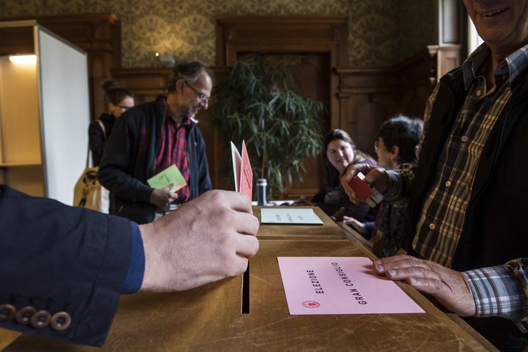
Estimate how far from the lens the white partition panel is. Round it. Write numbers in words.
four hundred thirty-five centimetres

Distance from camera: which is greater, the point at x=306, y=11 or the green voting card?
the point at x=306, y=11

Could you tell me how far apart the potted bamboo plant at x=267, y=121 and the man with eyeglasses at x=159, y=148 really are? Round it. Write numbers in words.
two hundred thirty-nine centimetres

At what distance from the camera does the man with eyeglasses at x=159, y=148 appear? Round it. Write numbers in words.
two hundred sixty-one centimetres

